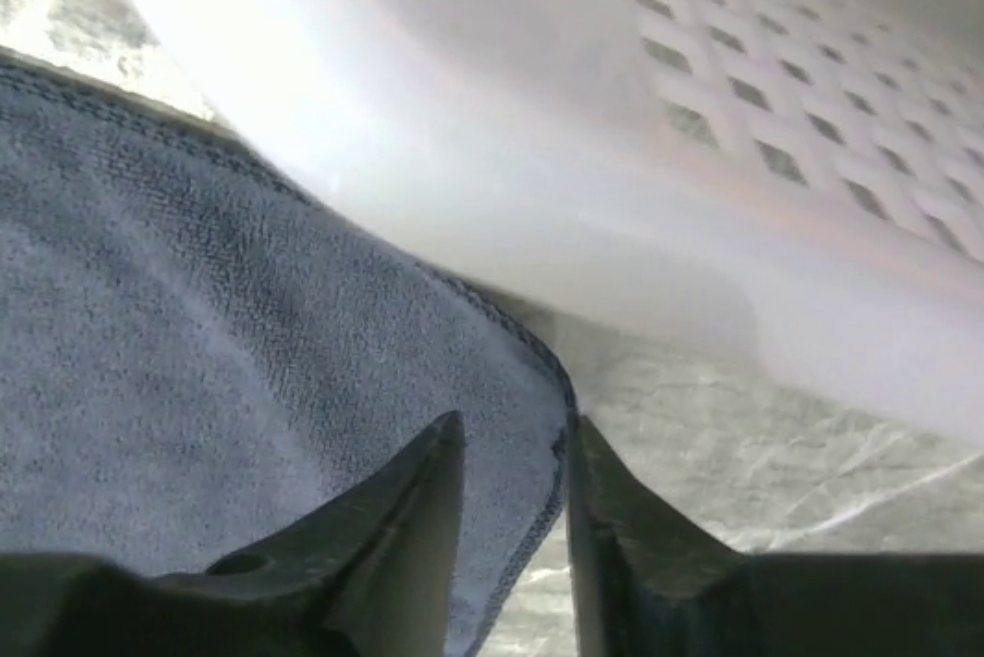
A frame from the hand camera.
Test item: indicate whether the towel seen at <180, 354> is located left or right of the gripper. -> Left.
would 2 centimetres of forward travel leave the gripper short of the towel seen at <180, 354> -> Yes.
